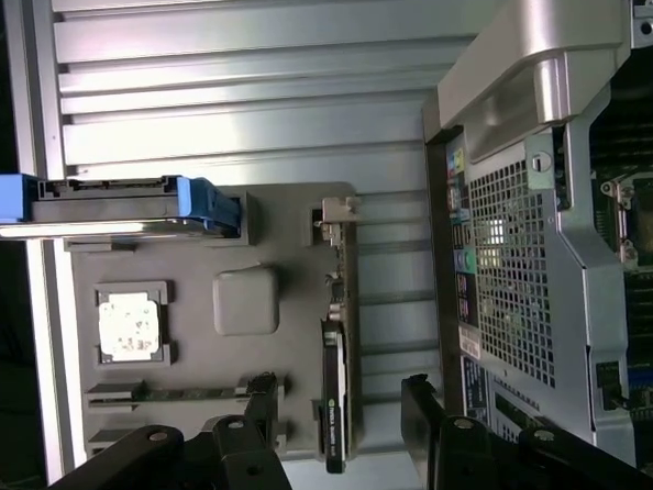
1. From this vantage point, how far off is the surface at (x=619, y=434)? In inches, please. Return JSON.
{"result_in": 7.0}
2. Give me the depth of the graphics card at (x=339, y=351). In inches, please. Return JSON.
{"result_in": 10.2}
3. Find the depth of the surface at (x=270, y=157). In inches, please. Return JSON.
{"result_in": 13.4}
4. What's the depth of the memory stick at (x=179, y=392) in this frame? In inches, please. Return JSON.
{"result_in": 12.6}
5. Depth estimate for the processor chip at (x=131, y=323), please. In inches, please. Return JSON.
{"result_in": 12.3}
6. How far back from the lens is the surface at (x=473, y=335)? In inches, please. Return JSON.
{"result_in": 11.8}
